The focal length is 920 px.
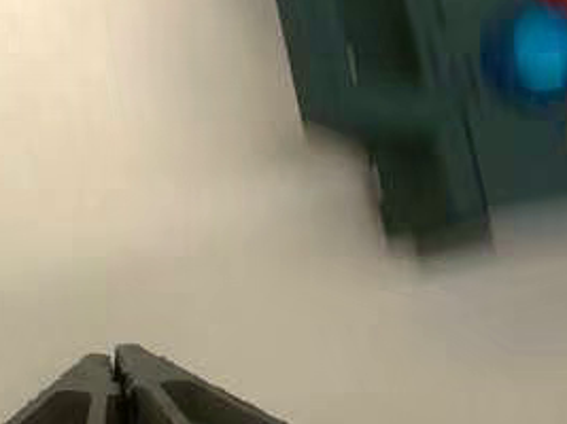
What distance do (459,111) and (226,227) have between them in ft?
0.357

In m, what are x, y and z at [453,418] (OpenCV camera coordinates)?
(0.065, 0.083, 0.390)

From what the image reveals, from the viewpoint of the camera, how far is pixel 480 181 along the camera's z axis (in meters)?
0.316

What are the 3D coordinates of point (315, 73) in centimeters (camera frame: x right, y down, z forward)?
(0.9, -4.7, 32.5)

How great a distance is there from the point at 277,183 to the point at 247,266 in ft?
0.120

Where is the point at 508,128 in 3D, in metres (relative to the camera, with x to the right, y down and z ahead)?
(0.069, -0.027, 0.321)

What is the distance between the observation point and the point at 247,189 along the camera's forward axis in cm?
38.7

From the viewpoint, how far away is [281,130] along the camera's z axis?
39.3 cm

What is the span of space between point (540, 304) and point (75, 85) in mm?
208

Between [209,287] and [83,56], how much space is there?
11.0cm

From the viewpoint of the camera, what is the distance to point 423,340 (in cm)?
39.2

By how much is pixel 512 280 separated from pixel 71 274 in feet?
0.583

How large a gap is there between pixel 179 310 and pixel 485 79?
144 mm

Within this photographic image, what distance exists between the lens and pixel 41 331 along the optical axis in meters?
0.364

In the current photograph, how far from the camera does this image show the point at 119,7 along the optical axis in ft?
1.268

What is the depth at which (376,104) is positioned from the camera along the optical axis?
1.046 ft

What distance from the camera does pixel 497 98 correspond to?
1.055 feet

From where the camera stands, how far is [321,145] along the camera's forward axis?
39.5 centimetres
